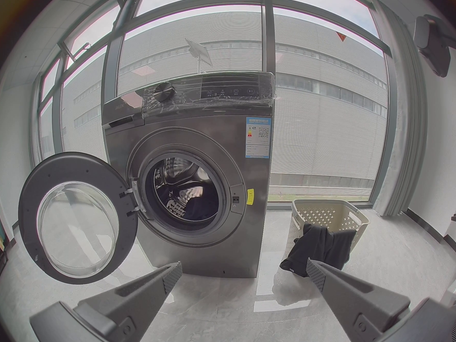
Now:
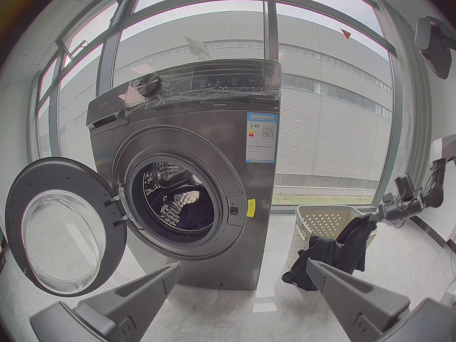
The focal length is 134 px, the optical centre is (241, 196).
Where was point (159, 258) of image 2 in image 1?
[166, 247]
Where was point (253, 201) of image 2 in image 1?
[252, 190]
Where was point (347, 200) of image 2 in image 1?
[345, 198]
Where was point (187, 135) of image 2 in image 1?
[196, 135]
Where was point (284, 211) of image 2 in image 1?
[282, 207]
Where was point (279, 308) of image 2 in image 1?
[278, 294]
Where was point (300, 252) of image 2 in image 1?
[295, 240]
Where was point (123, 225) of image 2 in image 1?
[135, 215]
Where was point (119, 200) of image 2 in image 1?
[132, 192]
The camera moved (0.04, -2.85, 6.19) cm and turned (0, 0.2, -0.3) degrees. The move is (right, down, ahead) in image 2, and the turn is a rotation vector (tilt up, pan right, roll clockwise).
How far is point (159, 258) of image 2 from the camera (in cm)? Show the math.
Match in image 1: (166, 247)
Lens distortion: too large to triangulate
Estimated depth: about 47.1 cm
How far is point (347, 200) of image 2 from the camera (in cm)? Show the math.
Match in image 1: (345, 198)
Lens distortion: too large to triangulate
Estimated depth: about 125.2 cm
